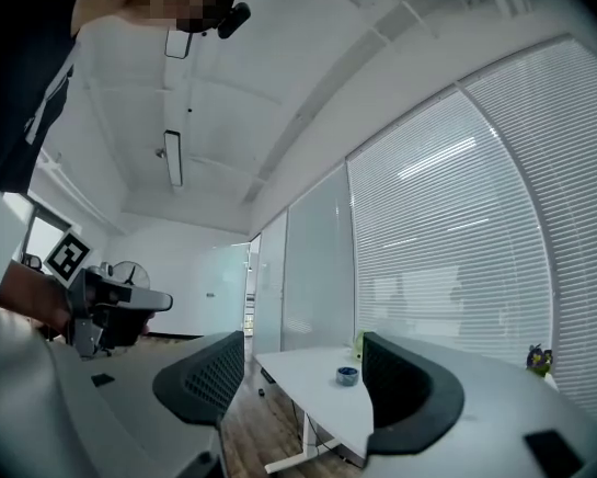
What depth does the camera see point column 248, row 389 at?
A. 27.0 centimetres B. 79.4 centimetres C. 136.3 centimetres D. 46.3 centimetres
C
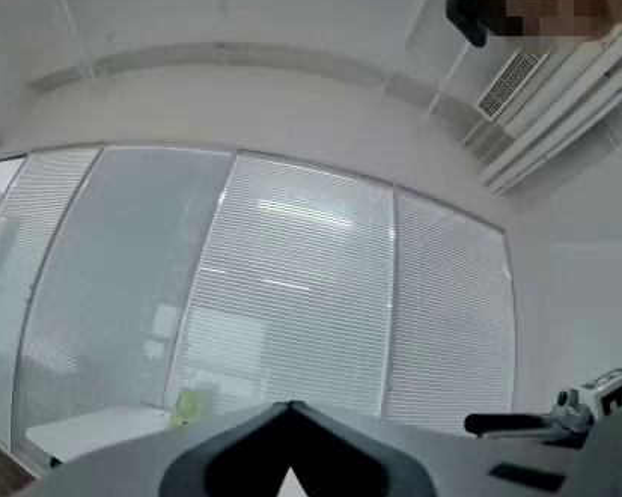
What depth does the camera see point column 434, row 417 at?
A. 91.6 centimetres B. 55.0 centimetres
A
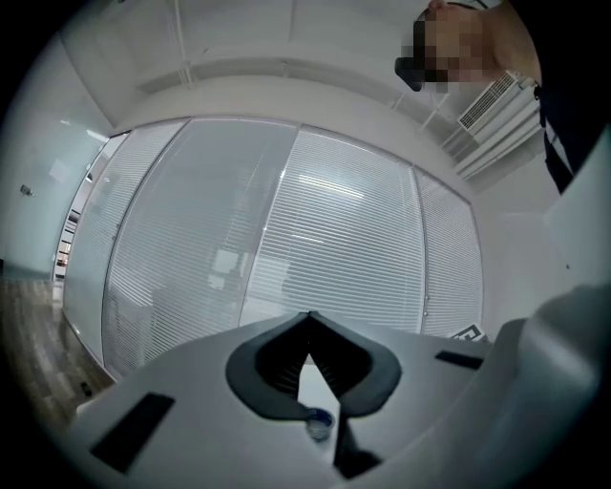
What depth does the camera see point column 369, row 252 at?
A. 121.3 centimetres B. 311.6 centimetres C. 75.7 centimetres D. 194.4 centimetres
C
